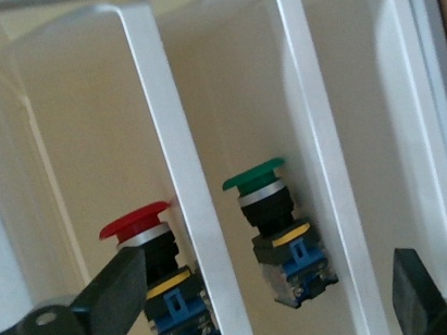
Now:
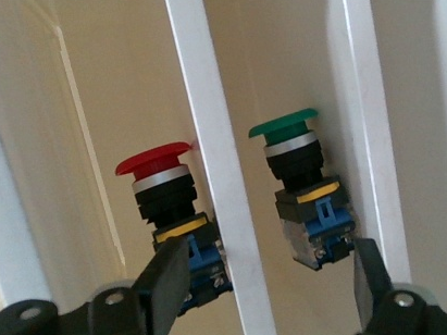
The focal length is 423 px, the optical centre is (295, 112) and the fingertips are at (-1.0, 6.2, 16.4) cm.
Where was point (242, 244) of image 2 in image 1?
[225, 290]
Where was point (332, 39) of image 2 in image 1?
[289, 96]
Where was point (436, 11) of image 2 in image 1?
[378, 58]
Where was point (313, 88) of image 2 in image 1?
[277, 138]
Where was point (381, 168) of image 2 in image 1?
[343, 207]
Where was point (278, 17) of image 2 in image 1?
[241, 78]
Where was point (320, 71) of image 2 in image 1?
[282, 124]
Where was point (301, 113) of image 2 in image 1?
[269, 163]
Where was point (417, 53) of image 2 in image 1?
[366, 96]
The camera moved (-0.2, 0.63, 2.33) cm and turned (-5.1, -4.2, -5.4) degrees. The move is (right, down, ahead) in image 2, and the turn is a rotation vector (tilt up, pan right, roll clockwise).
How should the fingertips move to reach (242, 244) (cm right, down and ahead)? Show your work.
Same point in image 1: (225, 290)
Lens distortion: small
Without the rotation = (225, 290) rotated by (5.1, 4.2, 5.4) degrees = (244, 240)
Disparity in y = 240 - 244 = -4 px, too small to triangulate
Estimated depth ≈ 15.1 cm
Right of the camera = (x - centre x) · depth / focal length = (242 - 295) · 15.1 / 423 = -1.9 cm
Down from the camera = (y - centre y) · depth / focal length = (244 - 112) · 15.1 / 423 = 4.7 cm
From the fingertips = (right, down, depth) - fingertips = (-1.9, 4.7, 15.1) - (-1.0, 6.2, 16.4) = (-0.9, -1.5, -1.3) cm
Between the fingers? maybe
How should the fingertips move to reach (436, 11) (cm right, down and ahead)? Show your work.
Same point in image 1: (378, 58)
Lens distortion: small
Without the rotation = (378, 58) rotated by (5.1, 4.2, 5.4) degrees = (419, 28)
Disparity in x = 419 - 436 = -17 px
Pixels from centre = 419 - 295 = 124 px
Depth = (focal length · move right - pixels from centre · move ahead) / disparity = (423 · (-0.2) - 124 · 2.33) / (-17) = (-84.6 - 288.92) / (-17) = -373.52 / (-17) = 22.0 cm
Right of the camera = (x - centre x) · depth / focal length = (436 - 295) · 22.0 / 423 = 7.3 cm
Down from the camera = (y - centre y) · depth / focal length = (11 - 112) · 22.0 / 423 = -5.3 cm
From the fingertips = (right, down, depth) - fingertips = (7.3, -5.3, 22.0) - (-1.0, 6.2, 16.4) = (8.3, -11.5, 5.6) cm
Between the fingers? no
